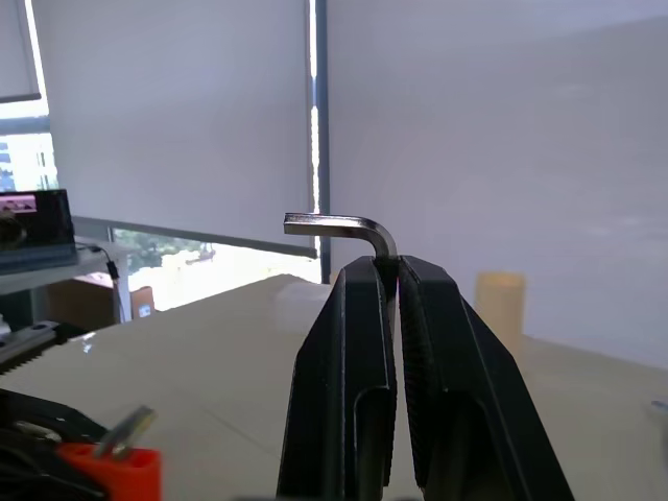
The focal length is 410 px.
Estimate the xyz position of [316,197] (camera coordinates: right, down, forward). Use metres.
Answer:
(-0.027, -0.129, 1.004)

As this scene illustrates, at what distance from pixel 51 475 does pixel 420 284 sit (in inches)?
5.97

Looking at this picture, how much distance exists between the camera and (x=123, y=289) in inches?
44.99

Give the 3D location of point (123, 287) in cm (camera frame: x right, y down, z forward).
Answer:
(-56.9, 10.2, 114.2)

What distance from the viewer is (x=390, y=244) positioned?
9.8cm

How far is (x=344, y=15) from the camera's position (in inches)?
34.00

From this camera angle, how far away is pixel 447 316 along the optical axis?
0.07 metres

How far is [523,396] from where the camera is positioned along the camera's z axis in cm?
6.1

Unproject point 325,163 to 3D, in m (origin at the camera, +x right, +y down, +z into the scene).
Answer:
(-0.007, -0.207, 0.974)

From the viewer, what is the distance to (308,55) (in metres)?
0.93

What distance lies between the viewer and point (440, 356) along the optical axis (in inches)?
2.50

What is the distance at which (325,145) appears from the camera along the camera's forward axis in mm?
960

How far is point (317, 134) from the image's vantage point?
0.96 m
